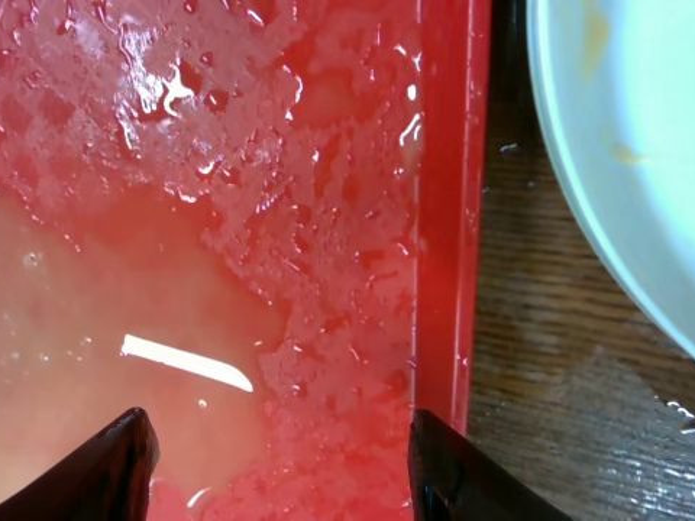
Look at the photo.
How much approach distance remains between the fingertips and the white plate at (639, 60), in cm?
approx. 3cm

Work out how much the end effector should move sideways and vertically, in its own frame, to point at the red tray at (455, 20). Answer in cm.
right by 4cm; up by 8cm

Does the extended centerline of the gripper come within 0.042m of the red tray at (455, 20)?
no

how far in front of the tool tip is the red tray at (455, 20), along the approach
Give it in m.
approx. 0.04m

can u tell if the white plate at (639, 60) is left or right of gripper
right

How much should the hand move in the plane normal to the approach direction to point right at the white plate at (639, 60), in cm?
right by 7cm; up by 7cm

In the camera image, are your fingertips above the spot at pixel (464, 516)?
yes

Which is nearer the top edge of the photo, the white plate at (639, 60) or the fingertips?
the white plate at (639, 60)

